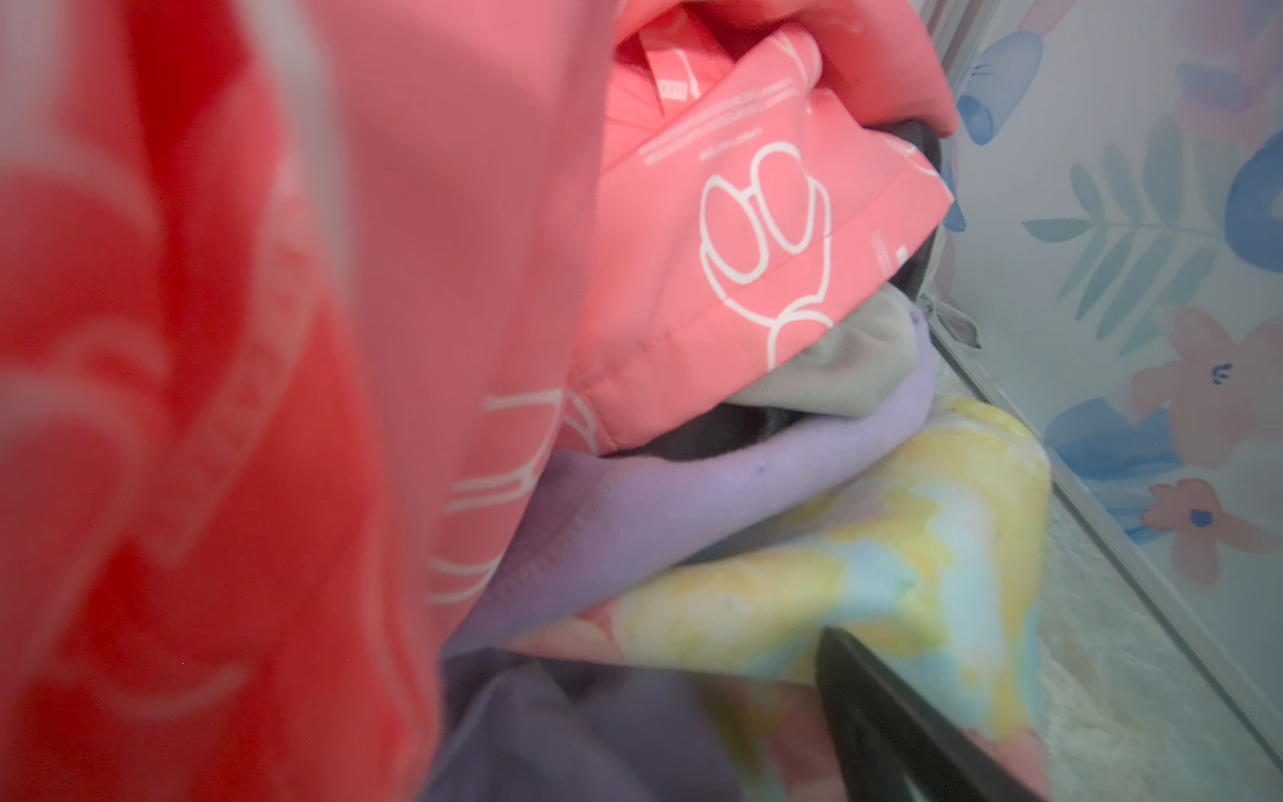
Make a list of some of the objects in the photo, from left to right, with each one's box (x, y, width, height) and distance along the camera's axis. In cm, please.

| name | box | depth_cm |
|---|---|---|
| purple cloth | [442, 307, 493, 349] | 9.2 |
| yellow tie-dye cloth | [510, 399, 540, 403] | 9.4 |
| red printed fabric | [561, 3, 391, 450] | 10.8 |
| gray cloth | [728, 285, 190, 133] | 11.7 |

